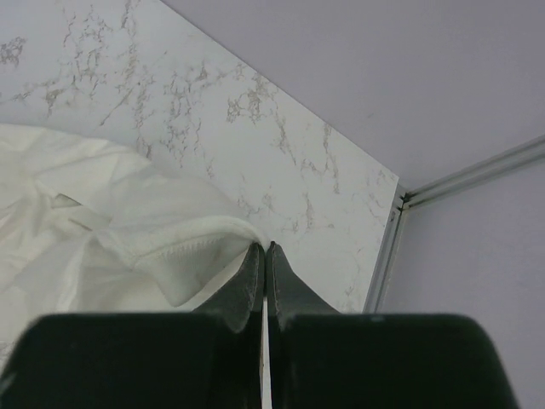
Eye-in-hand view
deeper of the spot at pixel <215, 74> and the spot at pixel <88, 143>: the spot at pixel <215, 74>
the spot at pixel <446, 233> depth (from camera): 61 centimeters
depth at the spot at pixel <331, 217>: 61 centimeters
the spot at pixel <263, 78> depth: 64 centimeters
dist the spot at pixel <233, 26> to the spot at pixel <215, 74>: 9 centimeters
